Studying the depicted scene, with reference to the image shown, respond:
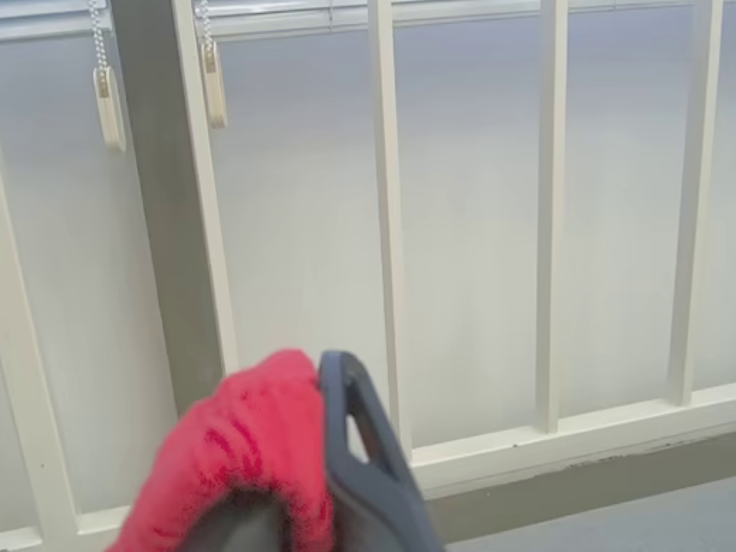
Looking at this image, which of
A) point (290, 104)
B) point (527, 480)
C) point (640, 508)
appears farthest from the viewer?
point (527, 480)

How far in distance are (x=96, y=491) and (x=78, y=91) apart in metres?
0.550

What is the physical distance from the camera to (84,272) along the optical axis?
883 millimetres

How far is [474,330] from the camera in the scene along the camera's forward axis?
1.047 meters

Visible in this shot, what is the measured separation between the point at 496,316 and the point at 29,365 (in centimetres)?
66.2

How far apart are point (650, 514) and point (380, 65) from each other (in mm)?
450

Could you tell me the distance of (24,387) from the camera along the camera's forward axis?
25.13 inches

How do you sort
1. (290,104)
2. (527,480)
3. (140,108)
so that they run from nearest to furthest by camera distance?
(140,108)
(290,104)
(527,480)

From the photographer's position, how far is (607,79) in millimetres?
1023

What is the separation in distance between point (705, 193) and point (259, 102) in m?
0.525

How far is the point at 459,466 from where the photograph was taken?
31.66 inches

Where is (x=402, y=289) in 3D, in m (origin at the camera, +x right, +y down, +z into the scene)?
(0.036, 0.016, 0.746)

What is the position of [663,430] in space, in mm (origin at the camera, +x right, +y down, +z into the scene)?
(357, 190, 877)

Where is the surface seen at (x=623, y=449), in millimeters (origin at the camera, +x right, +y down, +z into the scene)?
(309, 213, 870)

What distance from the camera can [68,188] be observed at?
857mm

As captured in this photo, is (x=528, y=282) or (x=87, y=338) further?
(x=528, y=282)

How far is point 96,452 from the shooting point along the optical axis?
93.5 centimetres

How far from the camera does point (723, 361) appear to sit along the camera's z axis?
1.146 metres

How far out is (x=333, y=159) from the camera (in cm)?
92.7

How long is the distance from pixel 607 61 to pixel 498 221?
262mm

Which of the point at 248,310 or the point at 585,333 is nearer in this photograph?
the point at 248,310

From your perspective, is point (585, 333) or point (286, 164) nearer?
point (286, 164)

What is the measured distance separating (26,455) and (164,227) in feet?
1.037
